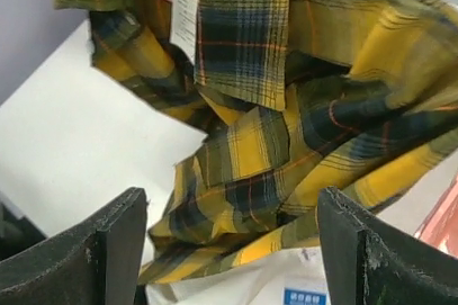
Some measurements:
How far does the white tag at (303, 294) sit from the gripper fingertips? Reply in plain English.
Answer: Right now, the white tag at (303, 294) is 15.2 inches from the gripper tips.
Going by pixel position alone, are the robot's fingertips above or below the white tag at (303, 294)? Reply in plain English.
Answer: In the image, the robot's fingertips are above the white tag at (303, 294).
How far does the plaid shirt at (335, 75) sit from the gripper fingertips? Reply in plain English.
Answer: Right now, the plaid shirt at (335, 75) is 5.7 inches from the gripper tips.
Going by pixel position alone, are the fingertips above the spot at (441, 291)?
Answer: Yes.
